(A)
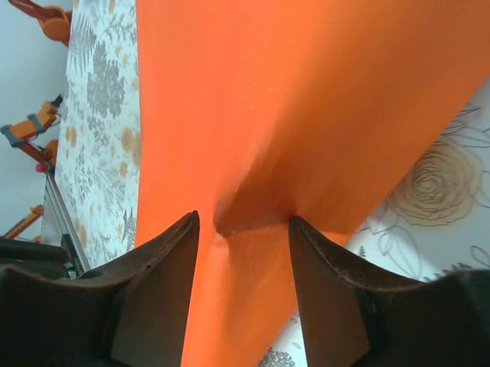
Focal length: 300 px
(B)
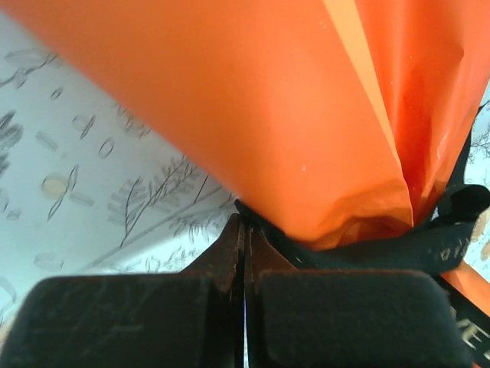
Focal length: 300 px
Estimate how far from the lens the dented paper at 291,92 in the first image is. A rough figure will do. About 0.15 m.
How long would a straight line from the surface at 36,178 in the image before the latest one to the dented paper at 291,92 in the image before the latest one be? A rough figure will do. About 0.77 m.
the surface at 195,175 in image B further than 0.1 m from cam Yes.
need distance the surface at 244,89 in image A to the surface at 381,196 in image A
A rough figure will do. About 0.09 m.
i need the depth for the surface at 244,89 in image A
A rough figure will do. About 0.17 m.
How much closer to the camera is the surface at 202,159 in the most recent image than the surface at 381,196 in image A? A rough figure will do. 0.03 m.
